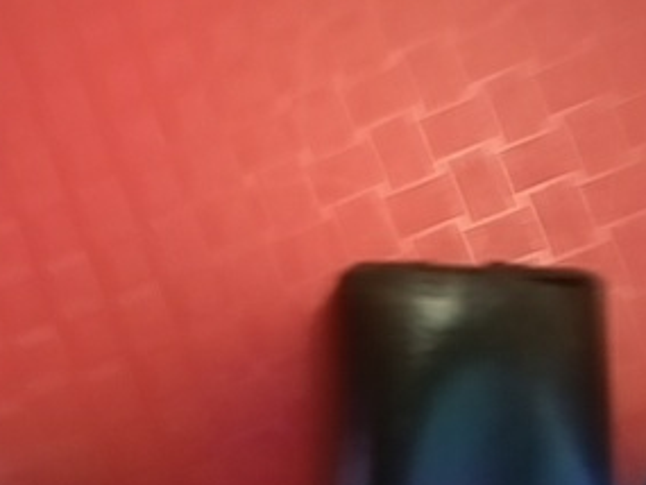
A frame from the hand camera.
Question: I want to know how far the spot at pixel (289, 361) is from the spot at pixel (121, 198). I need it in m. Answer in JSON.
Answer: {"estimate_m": 0.036}

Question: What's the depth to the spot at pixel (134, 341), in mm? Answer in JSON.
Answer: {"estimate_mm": 113}

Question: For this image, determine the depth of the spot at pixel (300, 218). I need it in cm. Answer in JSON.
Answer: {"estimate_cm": 11.5}

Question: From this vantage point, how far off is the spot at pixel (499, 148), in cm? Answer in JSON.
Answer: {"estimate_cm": 11.5}

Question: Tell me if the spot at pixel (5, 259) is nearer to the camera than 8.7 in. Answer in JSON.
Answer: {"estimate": true}

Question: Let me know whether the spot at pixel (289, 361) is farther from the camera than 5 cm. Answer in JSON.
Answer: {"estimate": true}

